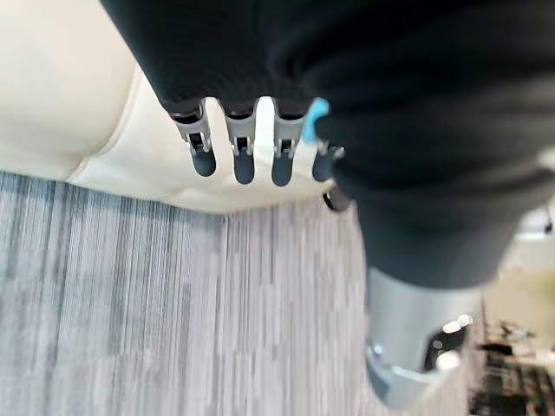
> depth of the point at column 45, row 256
It's 54.9 centimetres away.
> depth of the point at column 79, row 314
It's 59.0 centimetres away.
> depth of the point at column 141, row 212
It's 70.8 centimetres away.
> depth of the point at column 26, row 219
It's 52.9 centimetres away.
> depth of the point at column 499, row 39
It's 3.9 centimetres away.
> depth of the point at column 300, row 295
It's 124.5 centimetres away.
